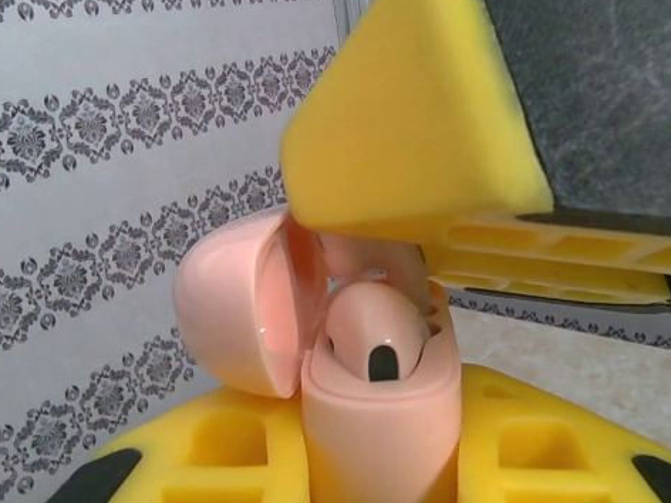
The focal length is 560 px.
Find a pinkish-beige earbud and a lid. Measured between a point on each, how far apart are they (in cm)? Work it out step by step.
Pinkish-beige earbud: pixel (377, 327), depth ≈ 6.7 cm
Lid: pixel (250, 299), depth ≈ 6.3 cm
Difference in the image plane ≈ 1.5 cm
Depth difference = 6.7 - 6.3 = 0.4 cm
Total distance = √(difference in the image plane² + depth difference²) = √(1.5² + 0.4²) = 1.6 cm
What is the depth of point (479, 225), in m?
0.061
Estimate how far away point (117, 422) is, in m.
0.564
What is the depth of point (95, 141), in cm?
53.3
